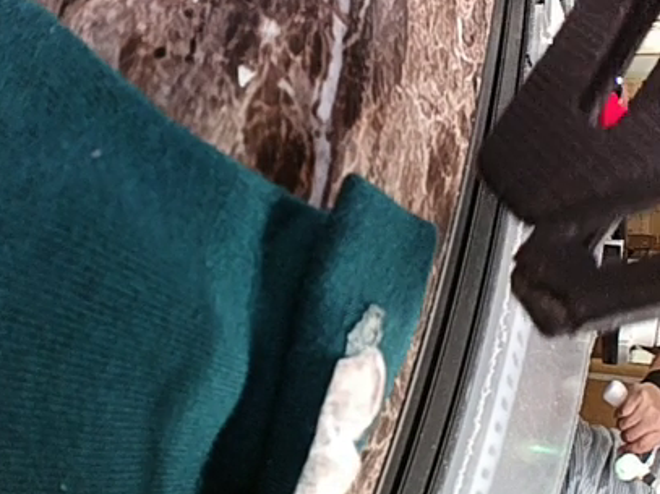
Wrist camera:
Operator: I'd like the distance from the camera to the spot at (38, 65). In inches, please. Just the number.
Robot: 2.0
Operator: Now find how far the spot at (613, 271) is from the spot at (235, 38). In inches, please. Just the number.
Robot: 2.9
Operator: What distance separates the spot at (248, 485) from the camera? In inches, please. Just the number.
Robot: 3.3
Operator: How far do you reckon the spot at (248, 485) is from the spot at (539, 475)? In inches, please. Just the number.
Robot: 14.5
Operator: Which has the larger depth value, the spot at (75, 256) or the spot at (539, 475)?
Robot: spot at (539, 475)
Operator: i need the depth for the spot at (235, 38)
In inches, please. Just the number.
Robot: 3.4
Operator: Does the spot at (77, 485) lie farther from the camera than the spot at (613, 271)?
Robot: no
